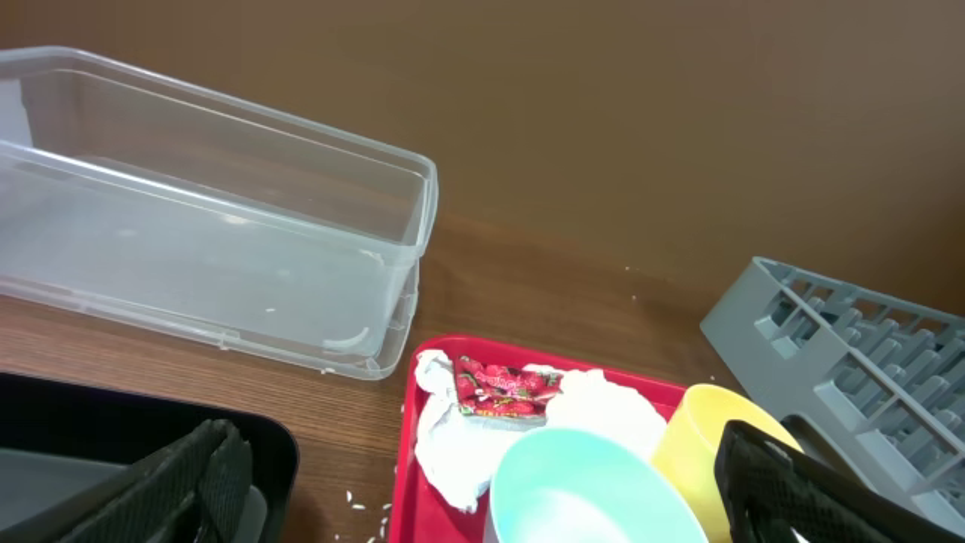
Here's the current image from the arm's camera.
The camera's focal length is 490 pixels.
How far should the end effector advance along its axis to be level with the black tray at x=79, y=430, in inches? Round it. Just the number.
4

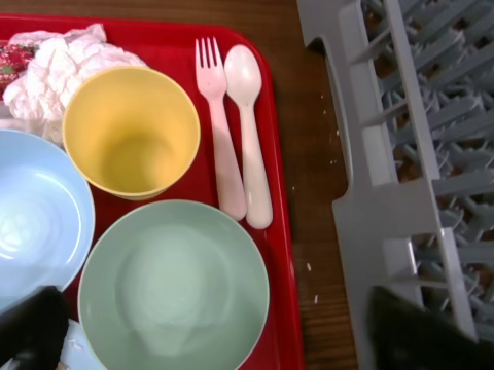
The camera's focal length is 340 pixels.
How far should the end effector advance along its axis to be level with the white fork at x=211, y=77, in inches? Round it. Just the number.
9

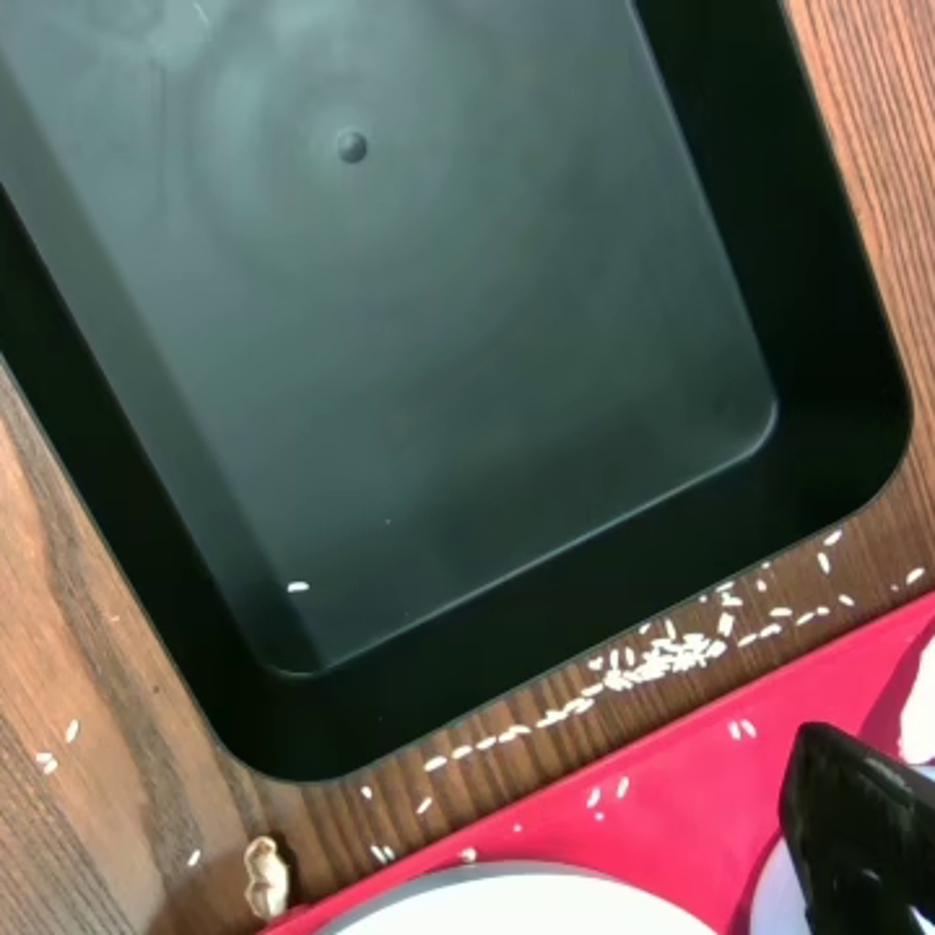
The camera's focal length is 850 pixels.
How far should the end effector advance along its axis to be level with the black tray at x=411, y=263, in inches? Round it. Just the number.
6

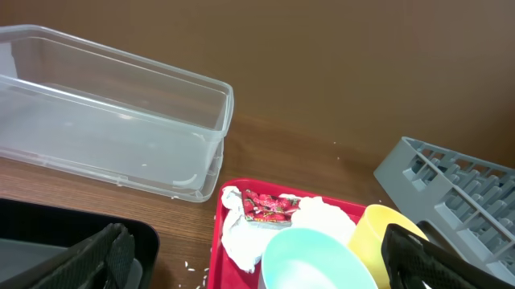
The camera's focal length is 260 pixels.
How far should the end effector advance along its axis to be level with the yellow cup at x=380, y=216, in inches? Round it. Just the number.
7

